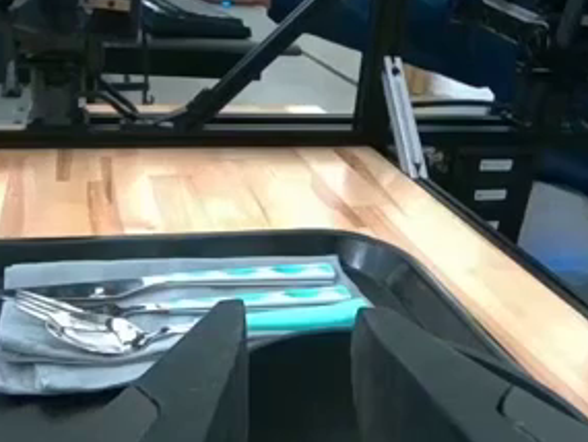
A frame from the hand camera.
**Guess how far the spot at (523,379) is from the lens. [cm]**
Roughly 35 cm

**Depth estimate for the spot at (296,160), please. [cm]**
Roughly 73 cm

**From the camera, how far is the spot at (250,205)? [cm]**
Roughly 61 cm

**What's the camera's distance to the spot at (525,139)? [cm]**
Roughly 84 cm

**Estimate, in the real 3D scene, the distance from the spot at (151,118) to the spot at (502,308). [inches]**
Roughly 17 in

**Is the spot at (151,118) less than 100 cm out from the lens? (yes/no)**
Yes

